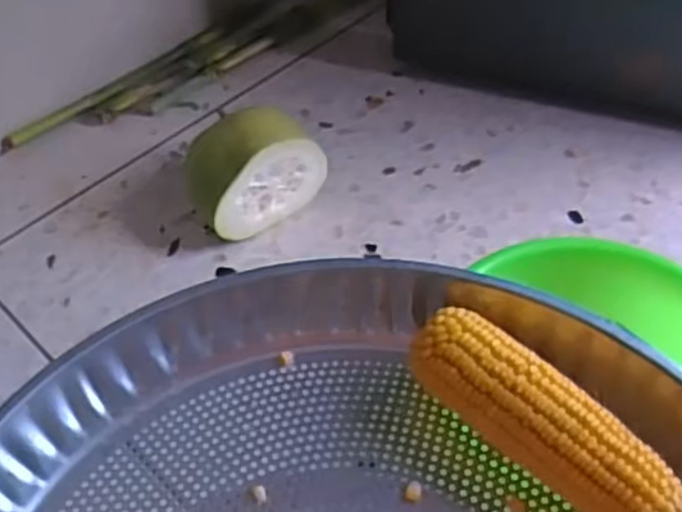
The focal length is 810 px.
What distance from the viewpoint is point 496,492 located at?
0.501 meters

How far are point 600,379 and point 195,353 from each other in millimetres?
270

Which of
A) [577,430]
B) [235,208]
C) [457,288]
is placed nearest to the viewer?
[577,430]

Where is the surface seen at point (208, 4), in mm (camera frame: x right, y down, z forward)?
(-235, -440, 1435)

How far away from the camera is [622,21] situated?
1.184 m

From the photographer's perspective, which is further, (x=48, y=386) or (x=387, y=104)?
(x=387, y=104)

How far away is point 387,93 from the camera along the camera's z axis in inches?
52.79

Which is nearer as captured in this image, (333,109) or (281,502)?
(281,502)

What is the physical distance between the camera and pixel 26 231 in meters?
1.149

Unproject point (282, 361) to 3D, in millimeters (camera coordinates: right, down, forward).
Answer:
(-42, 75, 569)

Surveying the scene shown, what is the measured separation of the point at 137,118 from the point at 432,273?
2.821 feet

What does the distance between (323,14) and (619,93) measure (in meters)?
0.527

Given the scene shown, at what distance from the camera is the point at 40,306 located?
1.057 meters

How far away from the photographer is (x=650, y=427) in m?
0.513

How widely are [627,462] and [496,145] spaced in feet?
2.745

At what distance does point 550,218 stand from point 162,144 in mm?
593

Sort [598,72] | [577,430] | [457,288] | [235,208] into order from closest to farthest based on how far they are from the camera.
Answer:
1. [577,430]
2. [457,288]
3. [235,208]
4. [598,72]

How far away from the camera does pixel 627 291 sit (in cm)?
93.5

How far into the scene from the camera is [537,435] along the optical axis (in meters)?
0.474

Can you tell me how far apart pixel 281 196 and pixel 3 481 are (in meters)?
0.680

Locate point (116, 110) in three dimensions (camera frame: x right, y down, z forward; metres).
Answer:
(-0.364, -0.233, 1.298)

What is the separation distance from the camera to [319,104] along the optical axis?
1.320 meters

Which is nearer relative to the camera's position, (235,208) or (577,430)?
(577,430)
